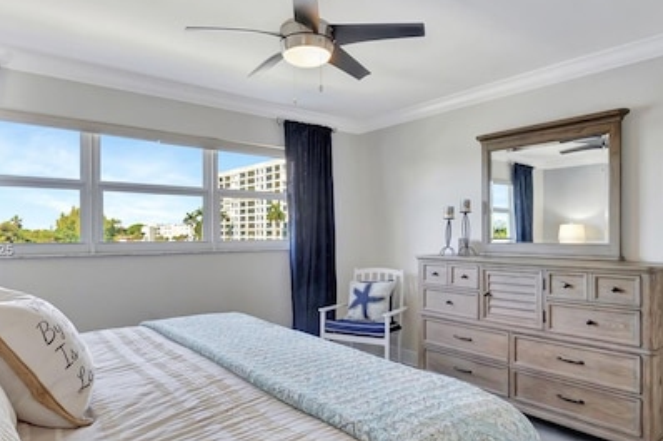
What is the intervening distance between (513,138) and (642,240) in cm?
116

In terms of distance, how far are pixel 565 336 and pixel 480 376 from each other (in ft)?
2.28

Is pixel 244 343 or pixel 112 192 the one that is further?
pixel 112 192

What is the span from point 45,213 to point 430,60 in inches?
115

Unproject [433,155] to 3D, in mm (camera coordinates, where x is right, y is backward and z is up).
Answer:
(961, -4222, 592)

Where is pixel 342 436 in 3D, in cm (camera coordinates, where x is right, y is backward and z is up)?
(3, -114, -58)

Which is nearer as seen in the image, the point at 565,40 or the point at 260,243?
the point at 565,40

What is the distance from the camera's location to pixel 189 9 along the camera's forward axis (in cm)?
247

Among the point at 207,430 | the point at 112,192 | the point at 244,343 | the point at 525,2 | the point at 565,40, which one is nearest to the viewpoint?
the point at 207,430

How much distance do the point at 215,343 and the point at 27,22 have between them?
2.16 m

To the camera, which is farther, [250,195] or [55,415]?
[250,195]

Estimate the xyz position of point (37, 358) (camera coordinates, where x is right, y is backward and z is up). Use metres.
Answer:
(-0.81, -1.20, -0.38)

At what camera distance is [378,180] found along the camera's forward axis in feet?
15.7

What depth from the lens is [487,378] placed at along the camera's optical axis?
10.1 feet

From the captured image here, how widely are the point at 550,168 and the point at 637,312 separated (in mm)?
1292

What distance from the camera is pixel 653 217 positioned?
286 cm

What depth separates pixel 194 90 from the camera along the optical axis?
146 inches

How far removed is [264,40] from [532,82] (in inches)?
79.8

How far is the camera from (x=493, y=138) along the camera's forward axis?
3.66 m

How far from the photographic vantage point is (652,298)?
2419mm

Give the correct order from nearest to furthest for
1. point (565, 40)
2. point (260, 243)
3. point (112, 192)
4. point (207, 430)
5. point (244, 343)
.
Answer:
point (207, 430), point (244, 343), point (565, 40), point (112, 192), point (260, 243)

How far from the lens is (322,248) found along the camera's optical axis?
14.3 feet

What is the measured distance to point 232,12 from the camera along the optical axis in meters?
2.50
